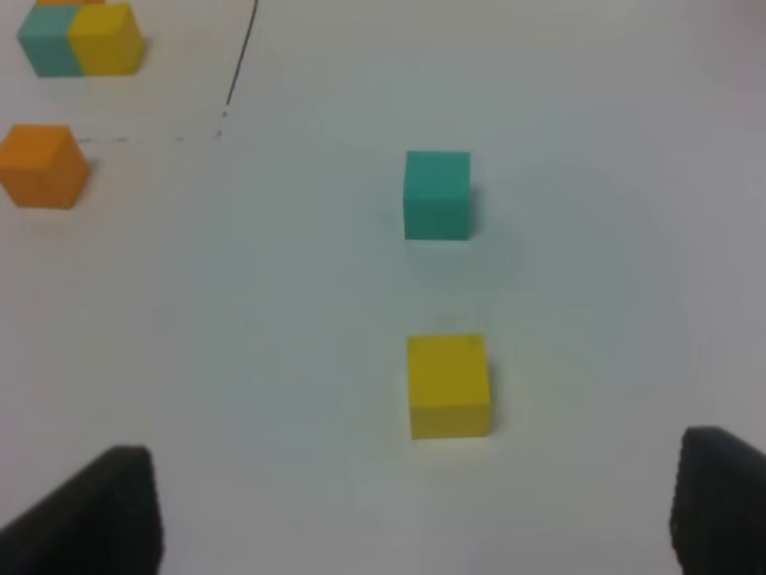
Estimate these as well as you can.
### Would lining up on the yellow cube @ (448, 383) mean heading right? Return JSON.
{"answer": true}

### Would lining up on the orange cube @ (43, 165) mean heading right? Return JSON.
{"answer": false}

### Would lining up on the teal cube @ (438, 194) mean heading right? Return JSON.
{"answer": true}

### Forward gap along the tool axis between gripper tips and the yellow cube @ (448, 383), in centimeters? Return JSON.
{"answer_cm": 21.2}

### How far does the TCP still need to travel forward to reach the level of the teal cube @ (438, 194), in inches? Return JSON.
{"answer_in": 12.7}

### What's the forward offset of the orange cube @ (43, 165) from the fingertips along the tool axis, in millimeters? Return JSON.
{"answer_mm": 354}

